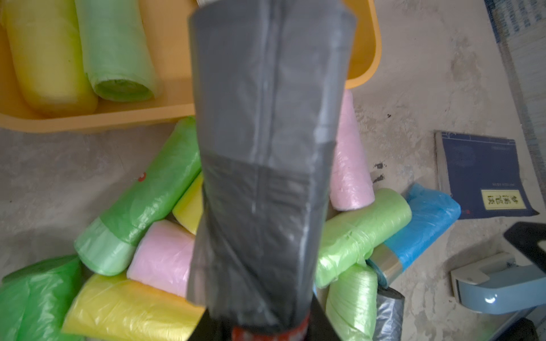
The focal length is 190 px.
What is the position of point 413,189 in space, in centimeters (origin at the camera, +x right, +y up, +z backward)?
(22.3, -3.4, -28.3)

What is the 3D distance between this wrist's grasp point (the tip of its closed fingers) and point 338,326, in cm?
17.7

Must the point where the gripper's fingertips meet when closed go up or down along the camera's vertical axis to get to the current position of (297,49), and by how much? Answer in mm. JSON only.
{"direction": "up", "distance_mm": 77}

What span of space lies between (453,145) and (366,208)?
219mm

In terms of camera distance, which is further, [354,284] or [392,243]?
[392,243]

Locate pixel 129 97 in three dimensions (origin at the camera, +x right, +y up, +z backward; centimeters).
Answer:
(-13.3, 6.3, -19.0)

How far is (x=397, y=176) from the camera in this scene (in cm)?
28.1

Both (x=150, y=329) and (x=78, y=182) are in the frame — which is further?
(x=78, y=182)

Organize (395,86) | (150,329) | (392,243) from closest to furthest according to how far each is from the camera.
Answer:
1. (150,329)
2. (392,243)
3. (395,86)

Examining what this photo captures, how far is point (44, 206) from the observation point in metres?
0.177

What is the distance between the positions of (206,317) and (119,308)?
0.473 feet

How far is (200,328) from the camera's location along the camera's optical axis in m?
0.060

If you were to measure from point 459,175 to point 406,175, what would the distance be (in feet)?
0.314

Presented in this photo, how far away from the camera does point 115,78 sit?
157 millimetres

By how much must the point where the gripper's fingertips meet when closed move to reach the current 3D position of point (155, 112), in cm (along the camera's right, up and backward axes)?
(-8.0, 8.7, -4.6)

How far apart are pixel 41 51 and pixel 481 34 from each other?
0.631 metres

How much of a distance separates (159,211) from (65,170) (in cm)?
10.4

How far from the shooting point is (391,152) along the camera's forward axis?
282 millimetres

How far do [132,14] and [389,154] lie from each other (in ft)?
1.127

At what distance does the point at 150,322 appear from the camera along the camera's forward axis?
157 mm

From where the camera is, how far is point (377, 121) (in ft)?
0.917

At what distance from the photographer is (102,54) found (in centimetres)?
15.3

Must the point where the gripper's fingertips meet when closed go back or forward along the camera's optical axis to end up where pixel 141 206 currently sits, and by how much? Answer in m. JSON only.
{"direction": "forward", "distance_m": 0.069}

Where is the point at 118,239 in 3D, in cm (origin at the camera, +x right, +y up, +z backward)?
(-12.1, -5.7, -15.8)

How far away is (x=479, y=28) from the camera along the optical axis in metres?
0.356

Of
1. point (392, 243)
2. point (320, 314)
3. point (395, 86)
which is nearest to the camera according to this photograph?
point (320, 314)

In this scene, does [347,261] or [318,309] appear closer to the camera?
[318,309]
